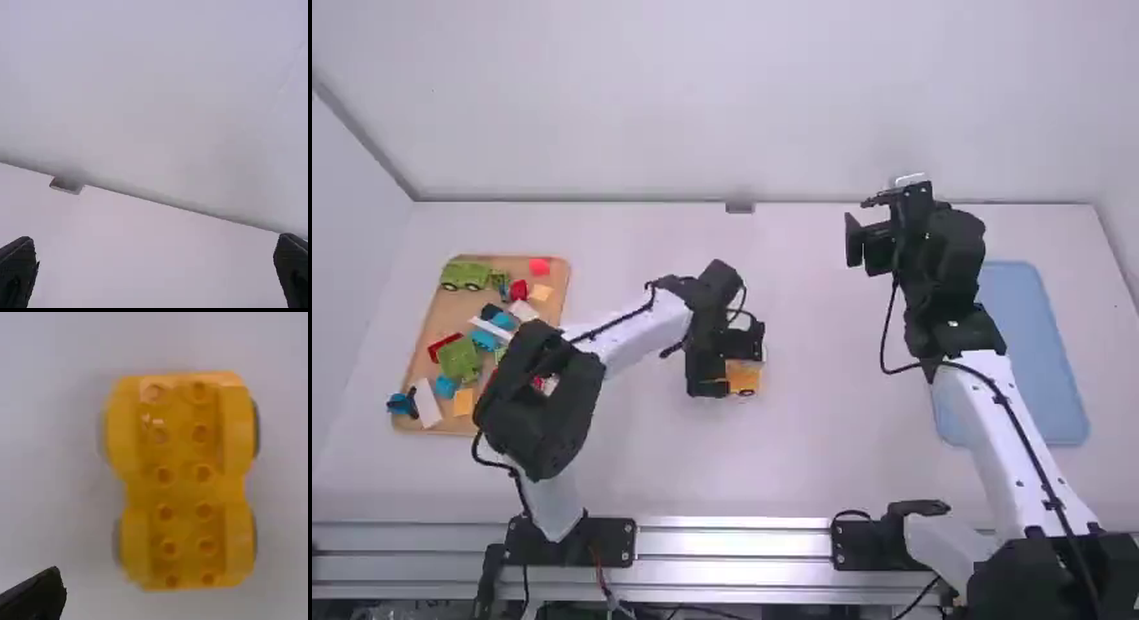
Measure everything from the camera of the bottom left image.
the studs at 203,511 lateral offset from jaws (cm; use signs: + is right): 0.3
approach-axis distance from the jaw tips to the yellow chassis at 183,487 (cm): 3.1
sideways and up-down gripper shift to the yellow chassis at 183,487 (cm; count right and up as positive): -0.5, 2.1
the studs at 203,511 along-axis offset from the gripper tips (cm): 2.9
